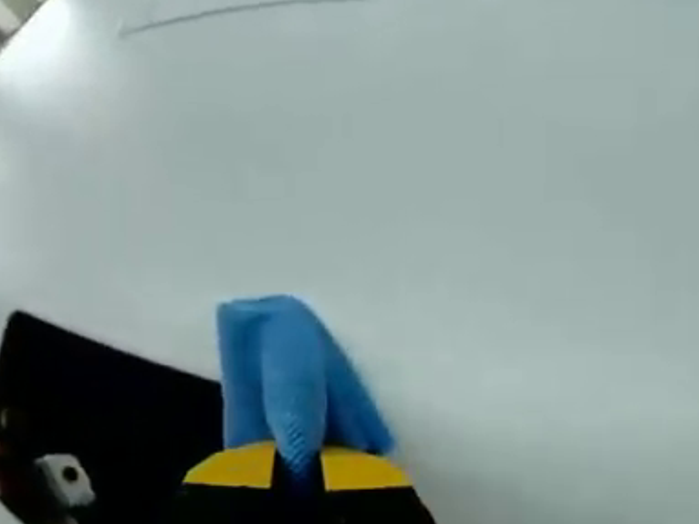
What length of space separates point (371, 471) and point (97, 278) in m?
0.223

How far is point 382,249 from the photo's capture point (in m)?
0.203

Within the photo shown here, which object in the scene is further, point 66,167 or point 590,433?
point 66,167

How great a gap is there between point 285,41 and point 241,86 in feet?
0.195

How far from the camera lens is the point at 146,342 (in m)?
0.199

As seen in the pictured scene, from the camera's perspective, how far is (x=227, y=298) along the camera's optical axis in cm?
20.3

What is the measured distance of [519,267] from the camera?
0.624 feet

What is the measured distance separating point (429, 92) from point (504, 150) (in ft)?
0.211

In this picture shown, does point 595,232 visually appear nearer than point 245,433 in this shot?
No

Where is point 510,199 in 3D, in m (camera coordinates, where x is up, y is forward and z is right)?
(0.035, 0.204, 0.092)

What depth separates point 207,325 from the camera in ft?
0.652

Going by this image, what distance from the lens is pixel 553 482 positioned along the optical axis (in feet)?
0.491

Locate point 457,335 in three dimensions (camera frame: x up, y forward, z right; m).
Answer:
(-0.035, 0.183, 0.054)

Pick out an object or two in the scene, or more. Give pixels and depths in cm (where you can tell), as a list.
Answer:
- blue cloth [287, 382]: 10.9 cm
- mirror [104, 437]

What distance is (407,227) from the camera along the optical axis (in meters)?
0.205

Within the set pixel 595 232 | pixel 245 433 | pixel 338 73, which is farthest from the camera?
pixel 338 73

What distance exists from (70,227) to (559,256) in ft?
1.098

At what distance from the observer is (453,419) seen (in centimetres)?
16.9
